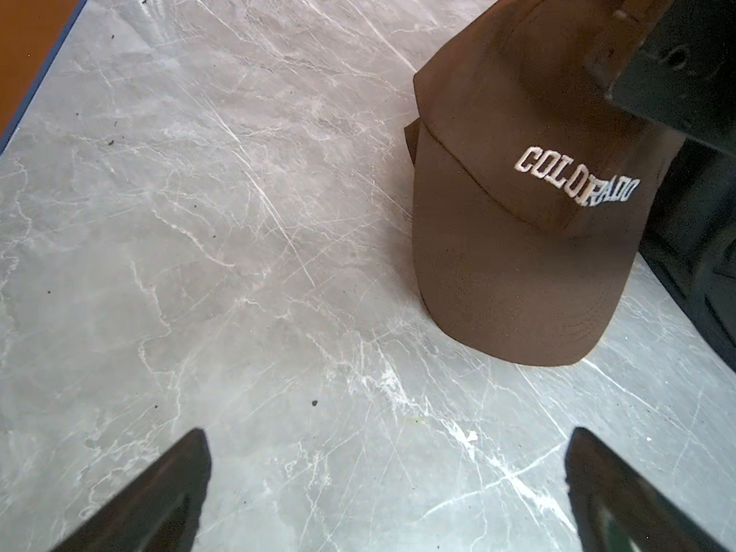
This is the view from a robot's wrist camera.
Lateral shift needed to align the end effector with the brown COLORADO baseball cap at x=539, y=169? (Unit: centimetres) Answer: 8.5 centimetres to the right, roughly.
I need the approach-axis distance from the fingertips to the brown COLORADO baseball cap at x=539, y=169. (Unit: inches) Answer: Roughly 5.7 inches ahead of the tips.
